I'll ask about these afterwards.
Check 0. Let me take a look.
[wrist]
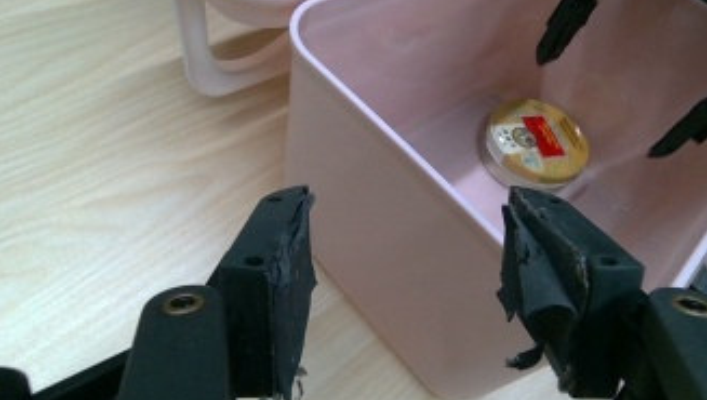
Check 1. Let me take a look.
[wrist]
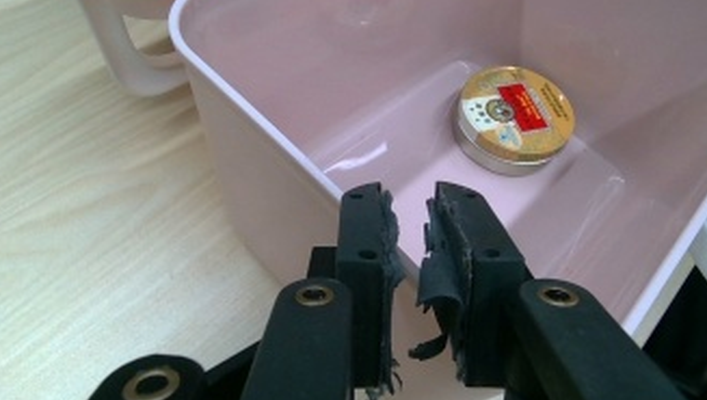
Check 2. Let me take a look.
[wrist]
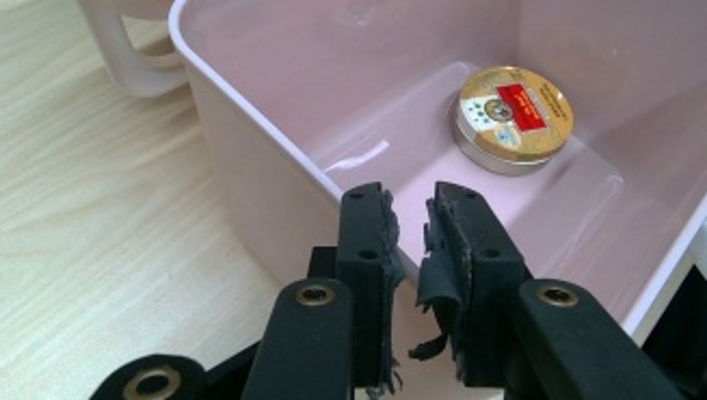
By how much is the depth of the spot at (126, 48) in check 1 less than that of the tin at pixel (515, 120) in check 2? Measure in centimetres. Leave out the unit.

3.7

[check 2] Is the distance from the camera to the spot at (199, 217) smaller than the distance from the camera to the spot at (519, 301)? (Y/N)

N

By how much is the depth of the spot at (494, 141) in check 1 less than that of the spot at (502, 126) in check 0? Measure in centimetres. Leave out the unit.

4.6

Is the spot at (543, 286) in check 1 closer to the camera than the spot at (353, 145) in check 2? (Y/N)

Y

